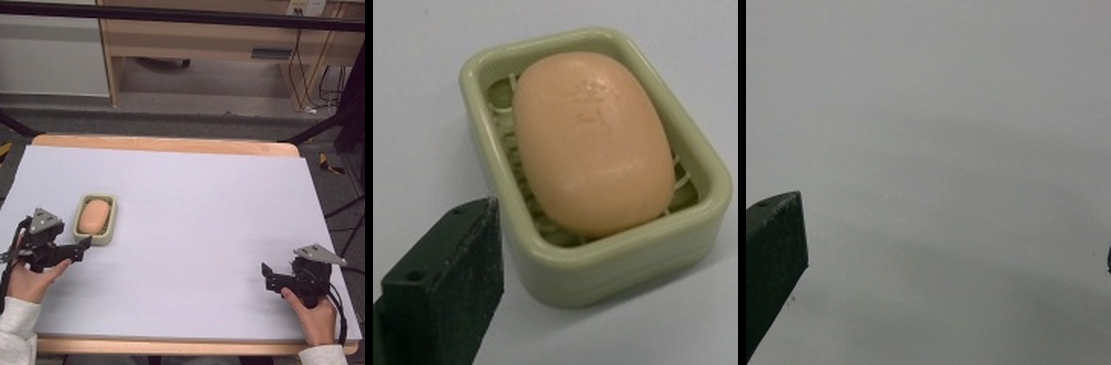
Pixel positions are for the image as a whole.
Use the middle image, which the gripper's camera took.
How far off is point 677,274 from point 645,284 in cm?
1.4

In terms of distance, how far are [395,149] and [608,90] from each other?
0.110 m

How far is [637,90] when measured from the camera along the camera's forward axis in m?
0.174

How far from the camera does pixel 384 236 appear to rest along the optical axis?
0.187 meters

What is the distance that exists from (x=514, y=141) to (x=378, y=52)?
125mm

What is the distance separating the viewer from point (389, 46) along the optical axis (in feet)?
0.872

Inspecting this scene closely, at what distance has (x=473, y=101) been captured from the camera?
0.188 meters

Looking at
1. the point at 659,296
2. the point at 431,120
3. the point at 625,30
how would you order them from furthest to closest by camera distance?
the point at 625,30 → the point at 431,120 → the point at 659,296

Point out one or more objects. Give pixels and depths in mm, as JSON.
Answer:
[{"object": "soap", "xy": [592, 143], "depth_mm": 156}]

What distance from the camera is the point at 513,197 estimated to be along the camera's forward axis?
0.514 feet

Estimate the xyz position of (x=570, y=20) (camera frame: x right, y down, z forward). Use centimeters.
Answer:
(1.0, -10.1, 27.5)

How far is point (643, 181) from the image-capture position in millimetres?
151

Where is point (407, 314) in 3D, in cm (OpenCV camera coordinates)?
(-2.3, 2.1, 6.8)

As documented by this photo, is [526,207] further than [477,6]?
No

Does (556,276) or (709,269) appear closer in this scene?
(556,276)

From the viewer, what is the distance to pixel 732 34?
0.857 feet

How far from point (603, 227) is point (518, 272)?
4.0cm

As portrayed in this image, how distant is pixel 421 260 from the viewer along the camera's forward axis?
0.245ft
